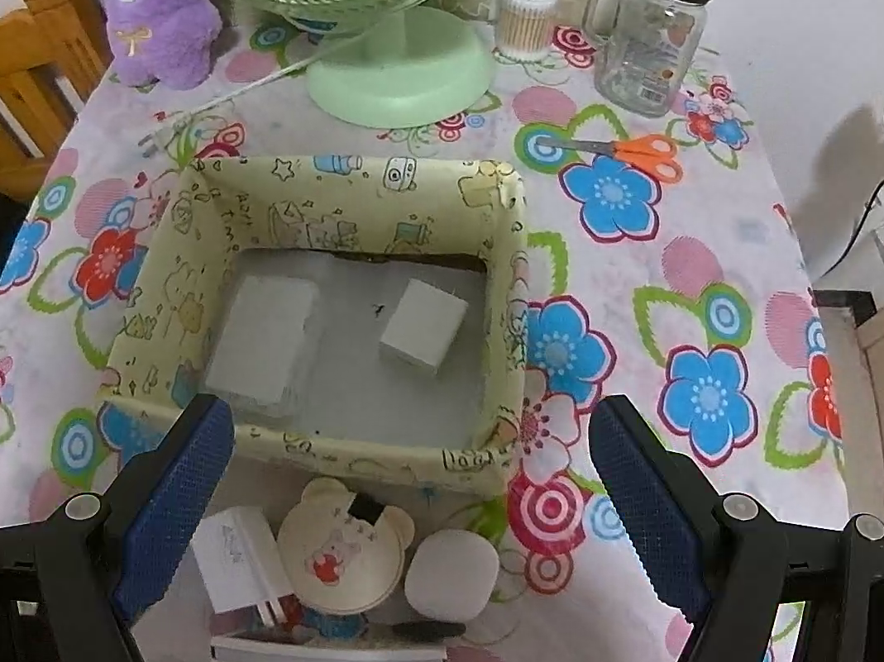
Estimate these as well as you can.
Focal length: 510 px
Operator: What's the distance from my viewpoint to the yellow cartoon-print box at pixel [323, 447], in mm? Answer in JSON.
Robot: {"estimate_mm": 195}
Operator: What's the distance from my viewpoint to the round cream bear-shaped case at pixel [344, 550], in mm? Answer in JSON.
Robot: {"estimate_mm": 249}
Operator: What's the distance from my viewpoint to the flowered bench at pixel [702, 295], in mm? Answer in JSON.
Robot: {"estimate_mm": 325}
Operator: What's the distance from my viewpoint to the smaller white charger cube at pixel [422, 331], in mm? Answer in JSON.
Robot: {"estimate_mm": 289}
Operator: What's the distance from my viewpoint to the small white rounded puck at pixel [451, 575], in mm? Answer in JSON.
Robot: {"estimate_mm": 234}
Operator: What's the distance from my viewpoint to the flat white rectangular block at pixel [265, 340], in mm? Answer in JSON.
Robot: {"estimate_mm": 283}
